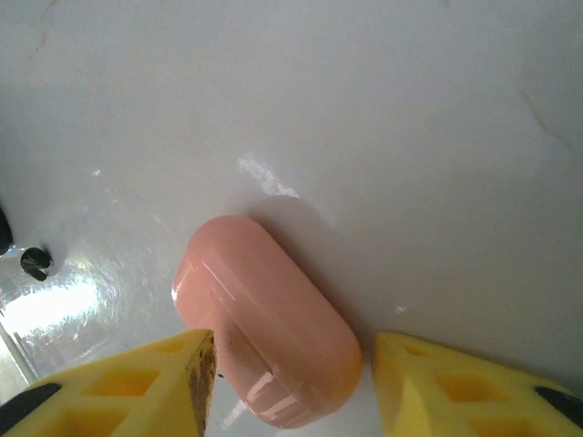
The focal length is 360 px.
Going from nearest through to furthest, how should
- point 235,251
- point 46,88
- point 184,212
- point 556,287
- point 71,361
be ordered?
point 556,287
point 235,251
point 184,212
point 46,88
point 71,361

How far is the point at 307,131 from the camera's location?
0.09 metres

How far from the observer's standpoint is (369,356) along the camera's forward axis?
0.10 metres

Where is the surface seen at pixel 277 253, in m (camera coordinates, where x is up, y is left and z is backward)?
(-0.009, 0.003, -0.090)

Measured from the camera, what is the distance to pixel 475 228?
6.8 centimetres

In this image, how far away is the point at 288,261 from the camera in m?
0.09

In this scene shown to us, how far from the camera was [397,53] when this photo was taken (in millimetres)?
67

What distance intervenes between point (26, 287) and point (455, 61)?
351 mm

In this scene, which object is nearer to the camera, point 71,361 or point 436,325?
point 436,325

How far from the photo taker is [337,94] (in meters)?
0.08

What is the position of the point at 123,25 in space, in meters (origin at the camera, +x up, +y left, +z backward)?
(0.062, 0.053, -0.114)

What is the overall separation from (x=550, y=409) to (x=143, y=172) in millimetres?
132

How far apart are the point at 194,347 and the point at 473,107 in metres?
0.07

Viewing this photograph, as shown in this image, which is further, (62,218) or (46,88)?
(62,218)

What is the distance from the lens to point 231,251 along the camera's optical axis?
0.09m

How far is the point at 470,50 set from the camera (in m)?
0.06

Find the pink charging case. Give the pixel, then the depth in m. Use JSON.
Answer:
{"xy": [268, 318], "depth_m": 0.084}

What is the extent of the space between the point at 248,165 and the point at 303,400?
61 mm
